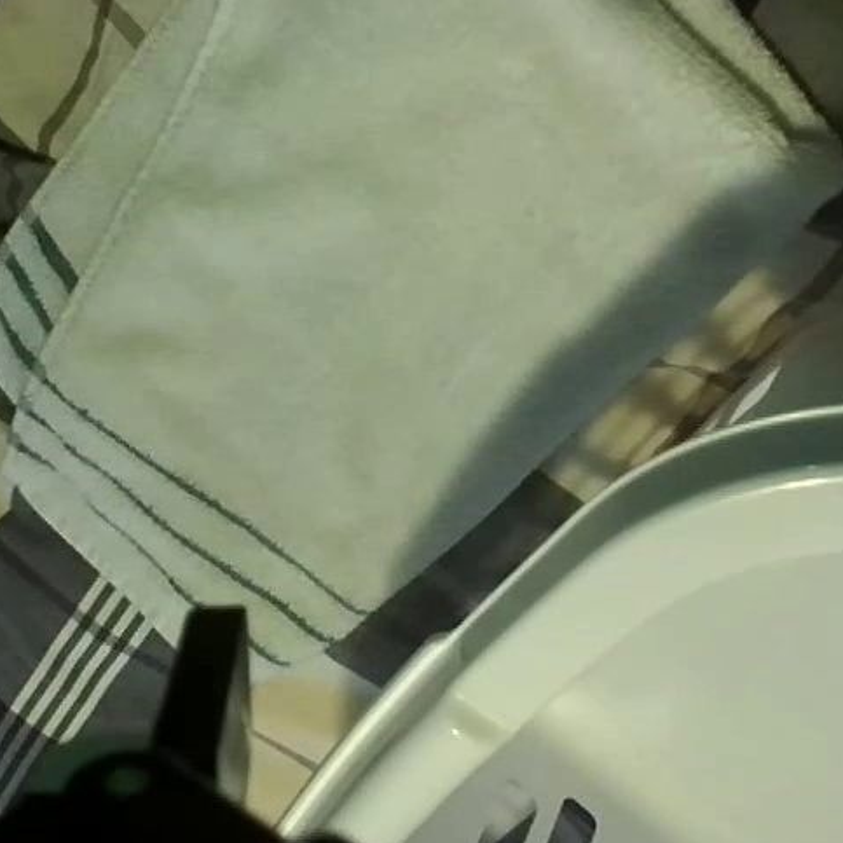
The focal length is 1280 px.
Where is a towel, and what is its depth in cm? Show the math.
Location: (449, 154)
Edge pixels: (169, 12), (554, 447)
Size in the image = sqrt((554 - 169)**2 + (447 - 12)**2) = 581 px
True size ~ 23.2 cm
Depth = focal length * true size / size in the image = 1280 * 23.2 / 581 = 51.1 cm
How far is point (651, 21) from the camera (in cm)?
43.2
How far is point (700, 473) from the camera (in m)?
0.272
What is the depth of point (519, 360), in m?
0.495
